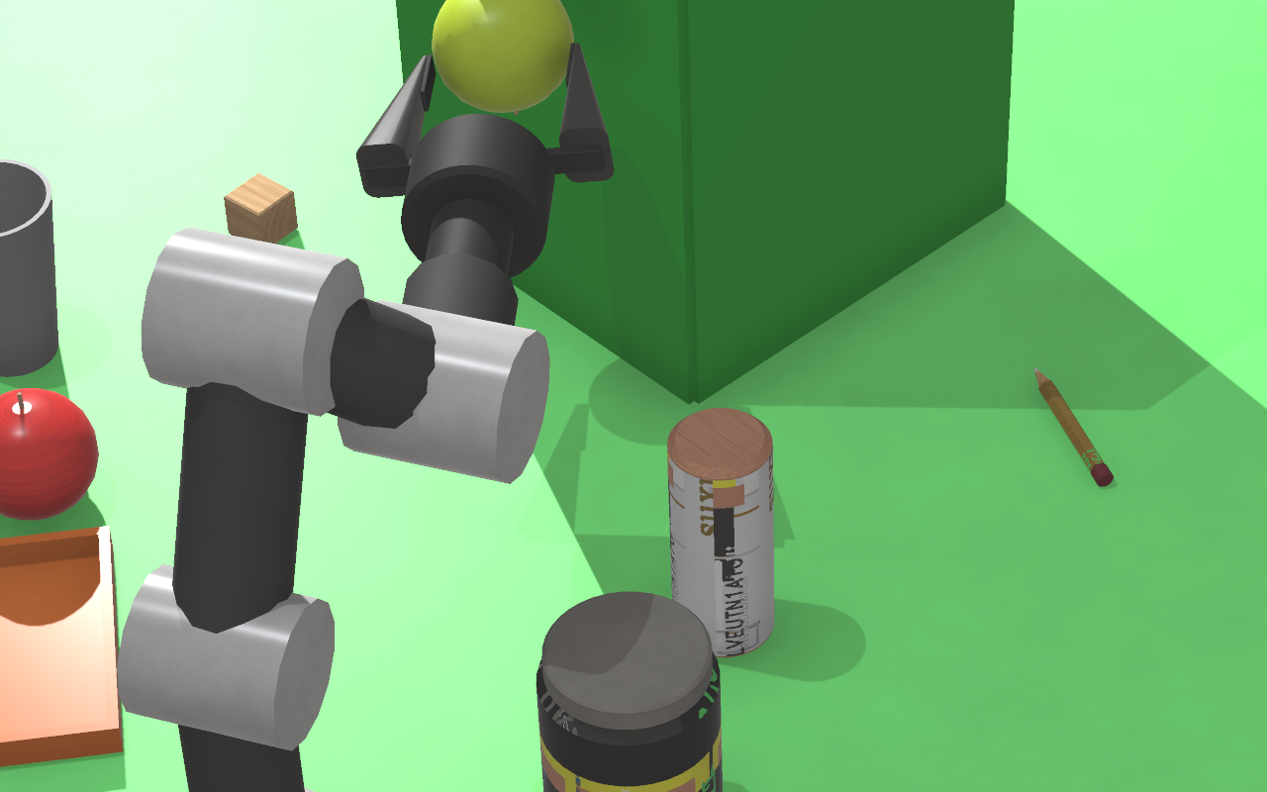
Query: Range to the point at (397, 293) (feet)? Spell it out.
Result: seven feet
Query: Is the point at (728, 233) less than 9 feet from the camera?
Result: yes
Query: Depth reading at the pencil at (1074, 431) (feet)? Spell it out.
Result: seven feet
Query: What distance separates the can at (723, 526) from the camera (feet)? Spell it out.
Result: six feet
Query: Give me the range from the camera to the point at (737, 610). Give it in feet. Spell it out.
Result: six feet
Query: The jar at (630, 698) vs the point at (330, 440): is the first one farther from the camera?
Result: no
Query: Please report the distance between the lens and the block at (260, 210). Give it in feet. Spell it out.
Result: seven feet
